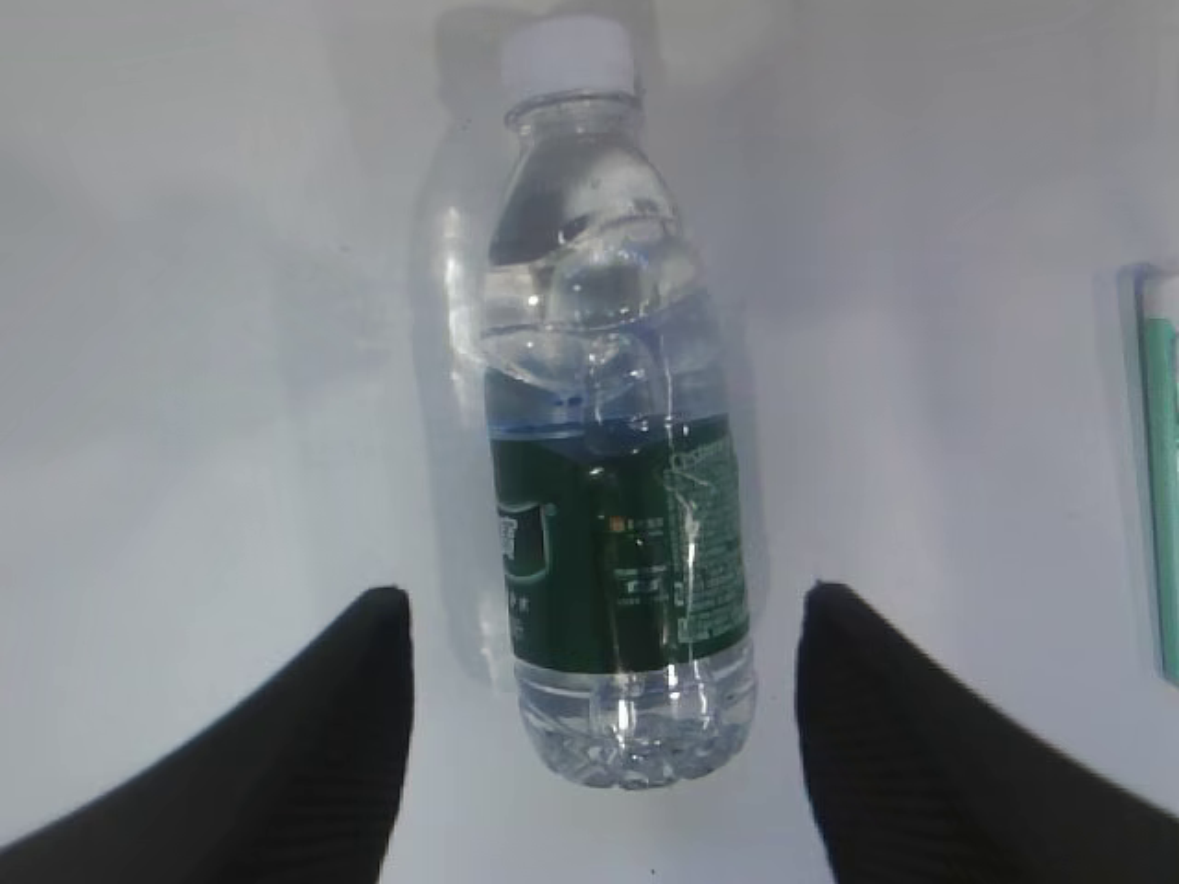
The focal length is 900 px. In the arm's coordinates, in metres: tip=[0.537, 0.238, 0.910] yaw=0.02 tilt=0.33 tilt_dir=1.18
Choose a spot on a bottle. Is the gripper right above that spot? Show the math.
Bottle: at (603, 382)
Spot straight below the gripper: (551, 526)
Error right in the picture ≈ 0.012 m
Error up in the picture ≈ 0.033 m
Picture right, in the arm's axes = (cos(yaw), sin(yaw)) = (cos(0.02), sin(0.02)) = (1.000, 0.020)
Picture up, in the arm's axes = (-sin(yaw), cos(yaw)) = (-0.020, 1.000)
Move = error right × picture right + error up × picture up = 0.012 × (1.000, 0.020) + 0.033 × (-0.020, 1.000) = (0.011, 0.033) m
New position = tip + move = (0.537, 0.238) + (0.011, 0.033) = (0.548, 0.271) m
Length of the move = √(0.011² + 0.033²) = 0.035 m
Lined up (within 0.02 m)? 0.035 ≥ 0.02, so no
